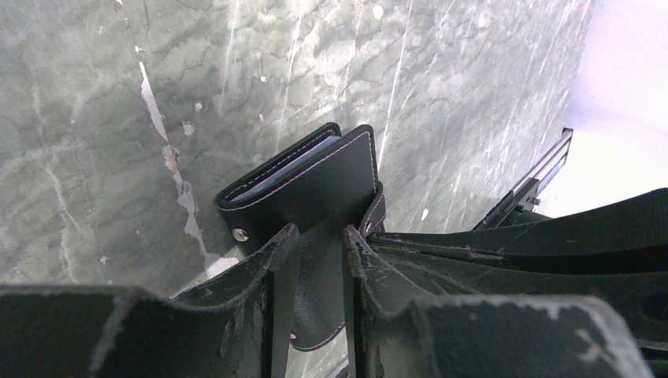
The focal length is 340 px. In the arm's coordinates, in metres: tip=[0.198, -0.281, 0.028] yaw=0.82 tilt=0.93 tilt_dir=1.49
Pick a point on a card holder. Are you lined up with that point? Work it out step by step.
Card holder: pixel (313, 189)
Where the gripper would land if it went straight down: (308, 225)
Error right in the image ≈ 0.003 m
Error up in the image ≈ 0.017 m
Image right, in the arm's axes = (cos(yaw), sin(yaw)) = (cos(0.82), sin(0.82)) = (0.682, 0.731)
Image up, in the arm's axes = (-sin(yaw), cos(yaw)) = (-0.731, 0.682)
Move = error right × image right + error up × image up = 0.003 × (0.682, 0.731) + 0.017 × (-0.731, 0.682) = (-0.010, 0.014) m
Goal = tip + move = (0.198, -0.281) + (-0.010, 0.014) = (0.188, -0.267) m
Distance to move = √((-0.010)² + 0.014²) = 0.017 m
Lined up (within 0.02 m)? 0.017 < 0.02, so yes
